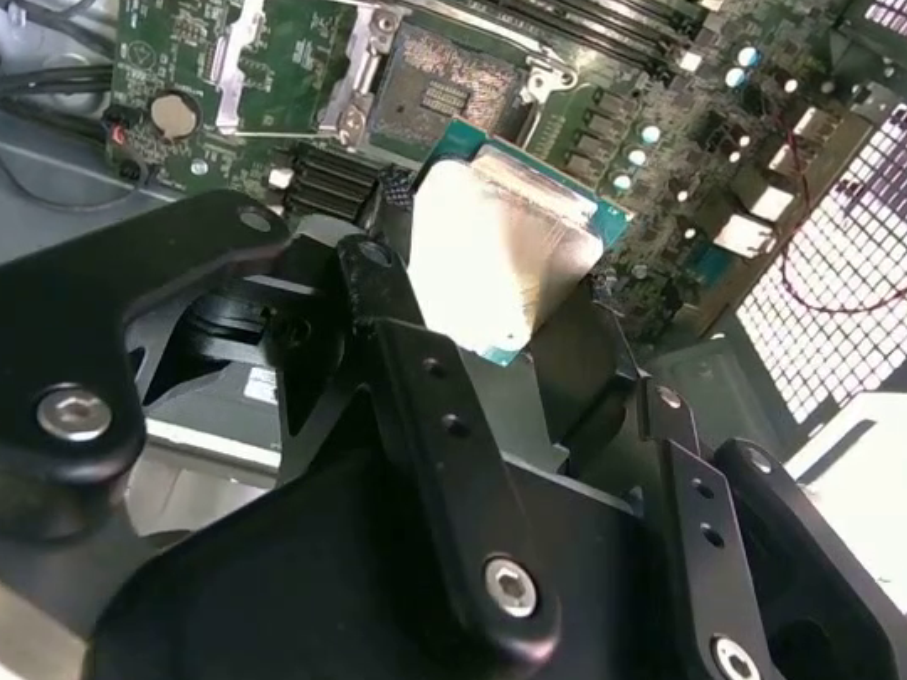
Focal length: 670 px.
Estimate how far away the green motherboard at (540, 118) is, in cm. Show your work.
True size ≈ 31.9 cm
Edges: (118, 118), (840, 118)
Size in the image = 840 - 118 = 722 px
Distance = focal length × true size / size in the image = 670 × 31.9 / 722 = 29.6 cm
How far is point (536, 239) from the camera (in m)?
0.143
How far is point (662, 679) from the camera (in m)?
0.066
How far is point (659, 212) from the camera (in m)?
0.331
